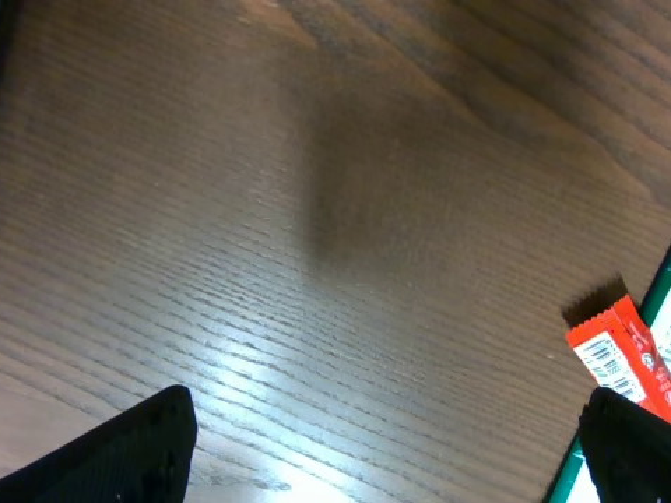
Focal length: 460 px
Query: How far forward, along the gripper's axis, is the barcode at pixel (600, 355) from the tips of the jaws (inches)? Tell me briefly.
Result: Around 3.3 inches forward.
Query: Which side would I find the barcode at pixel (600, 355) on relative to my fingers, left or right? Tell me briefly.
Result: Right, I think.
